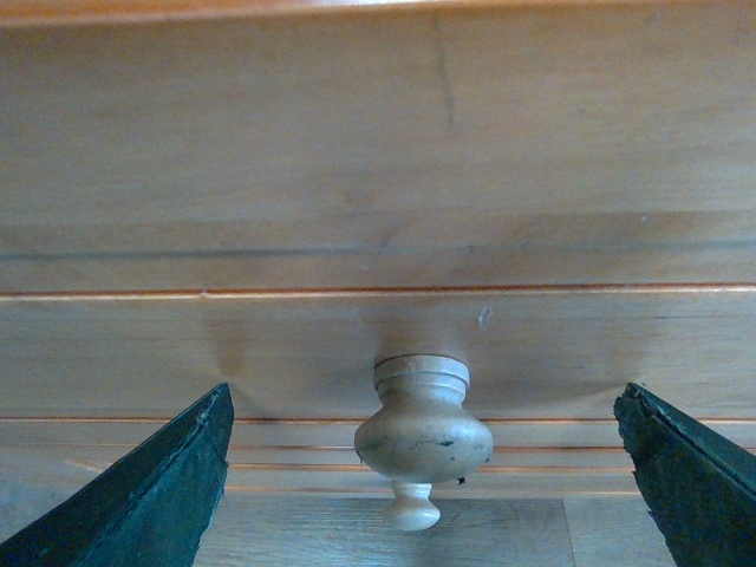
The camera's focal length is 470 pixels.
Judging by eye, the round wooden knob at (423, 431) is 7.6 centimeters from the camera.
